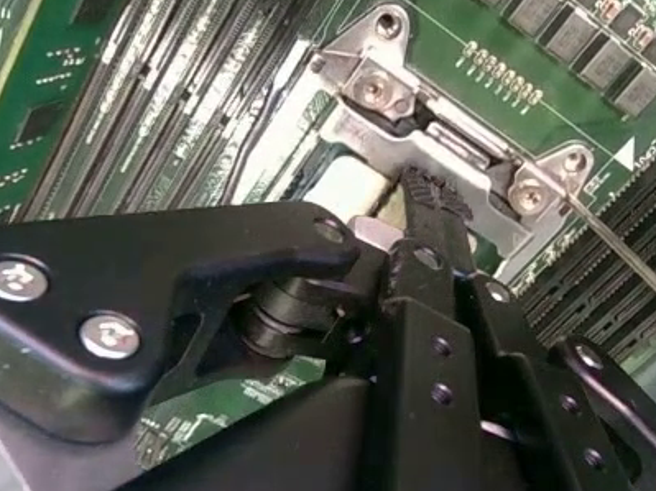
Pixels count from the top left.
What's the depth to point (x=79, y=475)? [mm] 66 mm
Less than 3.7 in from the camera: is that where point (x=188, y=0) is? No
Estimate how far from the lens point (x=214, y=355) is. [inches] 4.1 in
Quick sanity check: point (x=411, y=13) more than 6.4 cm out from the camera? Yes
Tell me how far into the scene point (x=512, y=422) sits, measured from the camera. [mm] 93 mm
